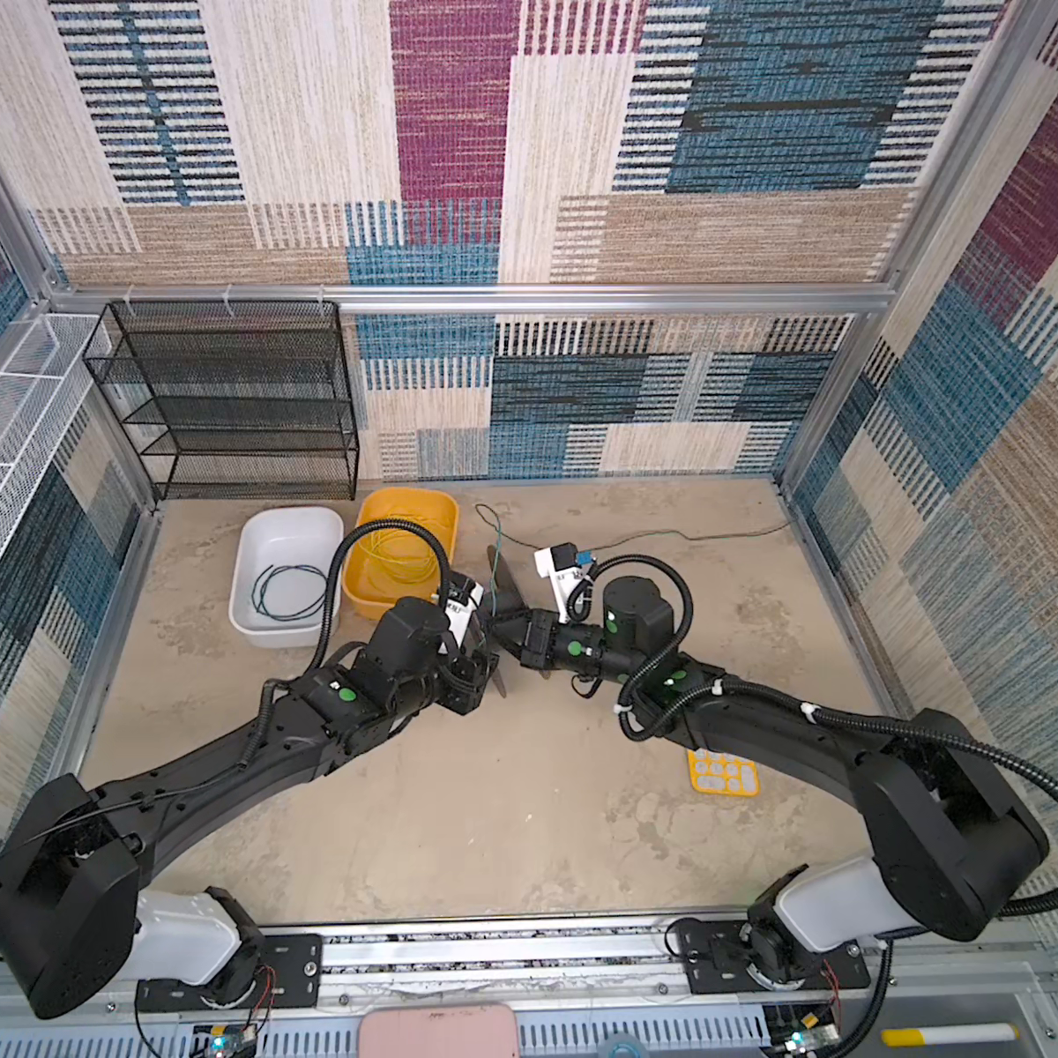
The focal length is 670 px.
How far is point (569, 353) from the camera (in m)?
1.09
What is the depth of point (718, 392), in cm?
115.1
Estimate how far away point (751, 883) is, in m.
0.81
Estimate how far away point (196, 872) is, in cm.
81.7
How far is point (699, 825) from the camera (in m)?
0.85
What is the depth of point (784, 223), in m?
0.93
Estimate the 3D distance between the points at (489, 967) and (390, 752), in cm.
27.9
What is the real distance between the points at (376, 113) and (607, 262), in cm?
37.2
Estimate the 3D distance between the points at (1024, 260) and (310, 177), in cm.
85.2
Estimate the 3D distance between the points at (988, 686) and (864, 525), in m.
0.32
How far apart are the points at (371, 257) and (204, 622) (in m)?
0.60
